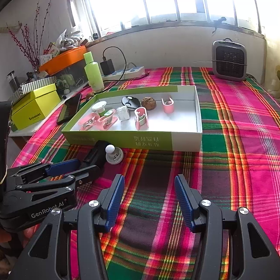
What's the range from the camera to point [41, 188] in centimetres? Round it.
9 centimeters.
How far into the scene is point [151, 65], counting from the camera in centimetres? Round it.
59 centimeters.
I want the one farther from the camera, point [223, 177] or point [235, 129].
Point [235, 129].
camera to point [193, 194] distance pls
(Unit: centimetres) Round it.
8 centimeters.
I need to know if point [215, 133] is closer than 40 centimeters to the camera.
Yes.
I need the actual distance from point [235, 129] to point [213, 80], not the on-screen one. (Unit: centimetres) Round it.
24 centimeters.
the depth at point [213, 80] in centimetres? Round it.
33 centimeters.
